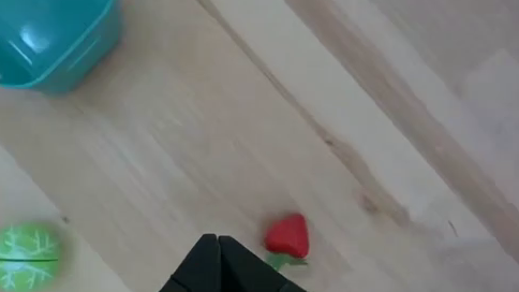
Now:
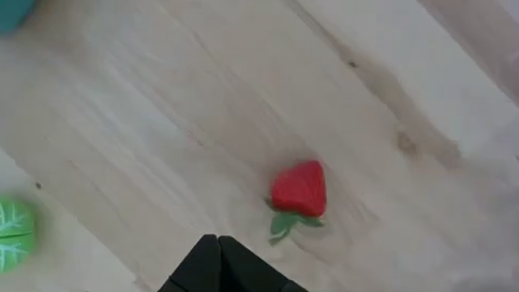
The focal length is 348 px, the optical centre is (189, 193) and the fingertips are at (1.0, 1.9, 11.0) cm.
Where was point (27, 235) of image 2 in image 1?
[54, 261]
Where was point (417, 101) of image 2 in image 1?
[376, 173]
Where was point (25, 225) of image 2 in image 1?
[54, 252]
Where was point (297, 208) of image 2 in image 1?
[287, 250]
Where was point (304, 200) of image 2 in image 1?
[292, 243]
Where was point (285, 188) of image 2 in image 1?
[278, 233]
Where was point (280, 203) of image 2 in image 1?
[274, 245]
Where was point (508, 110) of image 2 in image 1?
[440, 186]
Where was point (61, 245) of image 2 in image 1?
[80, 273]
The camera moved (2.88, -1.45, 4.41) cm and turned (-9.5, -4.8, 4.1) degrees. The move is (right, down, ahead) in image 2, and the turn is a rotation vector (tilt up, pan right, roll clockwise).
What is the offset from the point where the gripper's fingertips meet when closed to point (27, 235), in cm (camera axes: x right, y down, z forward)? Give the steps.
Match in image 1: (54, 261)
Lens distortion: small
Corrected for the turn = (54, 261) rotated by (9.5, 4.8, -4.1) degrees = (92, 209)
Disparity in x = 92 - 27 = 65 px
Pixels from centre = 92 - 189 = -97 px
Depth = (focal length * move right - pixels from centre * move ahead) / disparity = (348 * 2.88 - (-97) * 4.41) / 65 = (1002.24 - (-427.77)) / 65 = 1430.01 / 65 = 22.0 cm
Right of the camera = (x - centre x) * depth / focal length = (27 - 189) * 22.0 / 348 = -10.2 cm
Down from the camera = (y - centre y) * depth / focal length = (235 - 193) * 22.0 / 348 = 2.7 cm
From the fingertips = (right, down, depth) - fingertips = (-10.2, 2.7, 22.0) - (1.0, 1.9, 11.0) = (-11.2, 0.8, 11.0) cm
Between the fingers? no
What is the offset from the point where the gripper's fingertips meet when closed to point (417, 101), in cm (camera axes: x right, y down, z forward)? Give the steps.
Match in image 1: (376, 173)
Lens distortion: small
Corrected for the turn = (376, 173) rotated by (9.5, 4.8, -4.1) degrees = (417, 96)
Disparity in y = 96 - 101 = -5 px, too small to triangulate
Estimated depth ~ 19.4 cm
Right of the camera ~ 12.9 cm
Down from the camera ~ -5.2 cm
From the fingertips = (right, down, depth) - fingertips = (12.9, -5.2, 19.4) - (1.0, 1.9, 11.0) = (11.9, -7.1, 8.4) cm
Between the fingers? no
